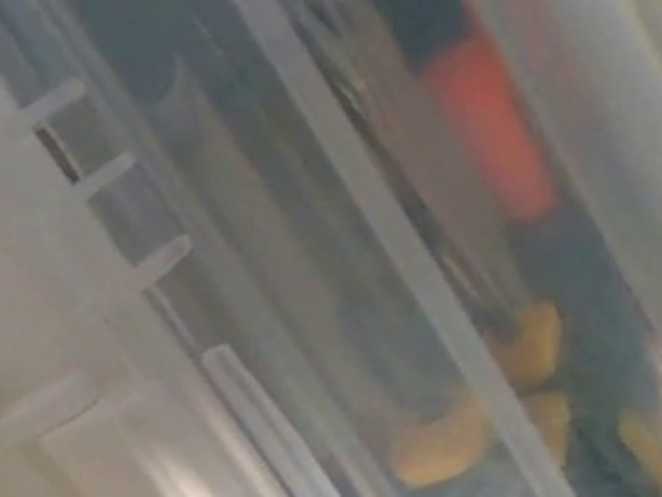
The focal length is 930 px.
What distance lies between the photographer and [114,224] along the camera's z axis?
0.094 meters

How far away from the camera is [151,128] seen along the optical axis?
0.094m

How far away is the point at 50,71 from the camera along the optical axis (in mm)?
92

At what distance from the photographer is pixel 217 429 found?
10.1cm

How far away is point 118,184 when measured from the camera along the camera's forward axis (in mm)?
94

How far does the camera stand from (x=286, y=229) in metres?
0.096

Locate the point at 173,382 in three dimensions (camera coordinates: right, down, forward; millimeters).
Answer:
(-17, 15, 99)

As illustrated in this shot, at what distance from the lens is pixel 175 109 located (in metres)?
0.093

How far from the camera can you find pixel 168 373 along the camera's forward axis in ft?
0.322

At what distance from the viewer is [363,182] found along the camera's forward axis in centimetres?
9.5
